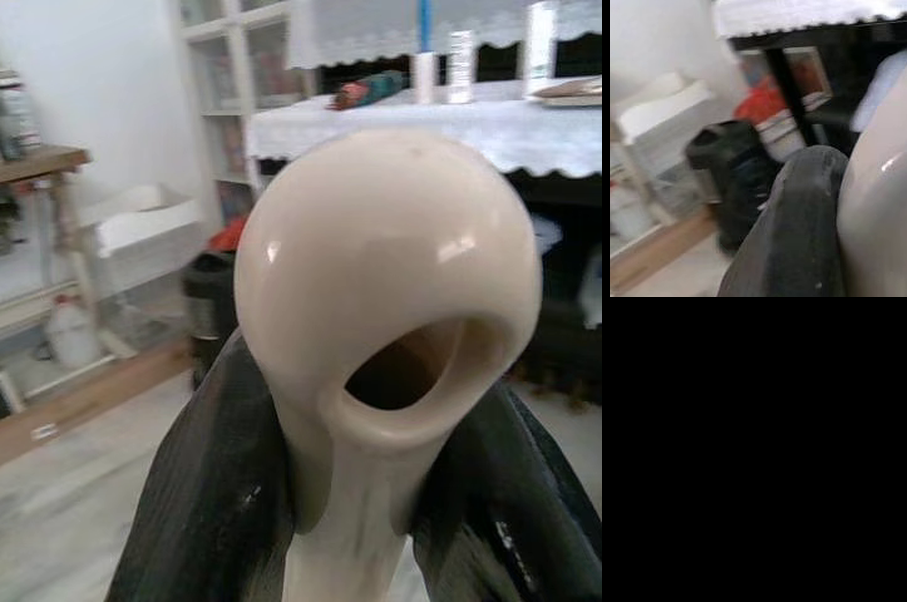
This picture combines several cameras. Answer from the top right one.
depth reading for the surface at column 884, row 281 (metres) = 0.064
the surface at column 882, row 286 distance from lens (metres) = 0.065
the surface at column 732, row 15 range from camera (metres) = 1.309
dist the surface at column 811, row 227 to the surface at column 882, row 286 (metres) = 0.014
the surface at column 785, row 6 depth beyond the surface at column 811, row 227 (metres) = 1.028
direct distance the surface at column 732, row 15–the surface at column 785, row 6 (metres) = 0.255
